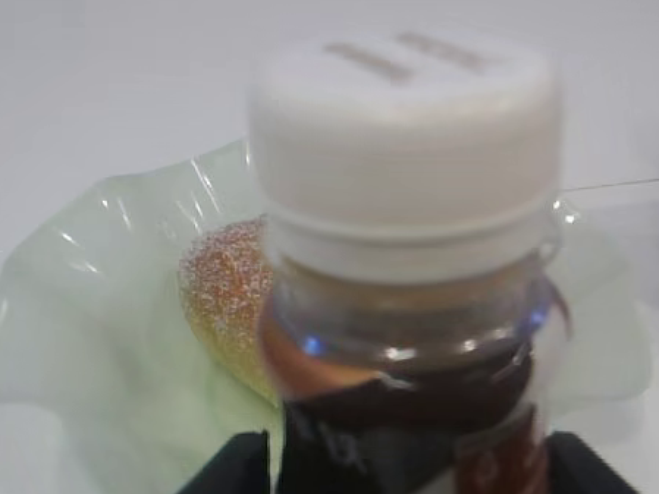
how far is the bread at (x=222, y=282) off the gripper centerline, left or right (centimeters)? 5.9 centimeters left
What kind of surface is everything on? Everything is on a plain, pale surface.
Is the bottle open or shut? Shut, with its cap on
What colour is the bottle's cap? White
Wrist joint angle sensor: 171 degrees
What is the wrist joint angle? 171 degrees
